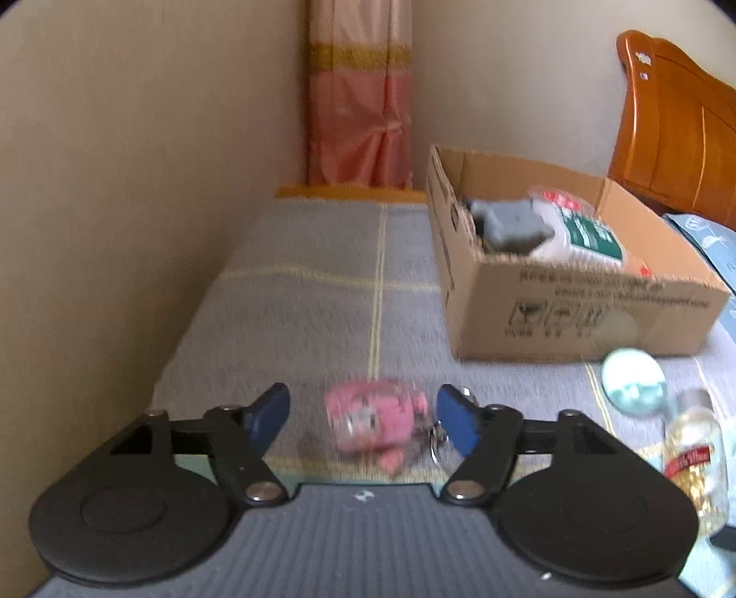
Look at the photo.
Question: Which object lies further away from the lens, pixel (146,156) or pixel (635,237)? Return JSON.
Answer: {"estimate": "pixel (635,237)"}

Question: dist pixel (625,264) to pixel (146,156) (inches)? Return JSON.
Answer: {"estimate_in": 16.2}

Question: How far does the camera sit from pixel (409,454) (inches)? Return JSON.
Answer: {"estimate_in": 6.5}

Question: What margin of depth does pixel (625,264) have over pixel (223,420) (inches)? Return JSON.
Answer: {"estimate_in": 5.0}

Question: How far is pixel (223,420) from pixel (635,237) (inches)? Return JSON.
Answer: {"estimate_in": 16.9}

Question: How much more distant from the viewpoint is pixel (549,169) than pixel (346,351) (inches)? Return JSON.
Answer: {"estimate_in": 5.3}

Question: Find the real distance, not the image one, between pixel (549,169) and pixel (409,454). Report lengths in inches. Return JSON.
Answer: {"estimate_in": 14.5}

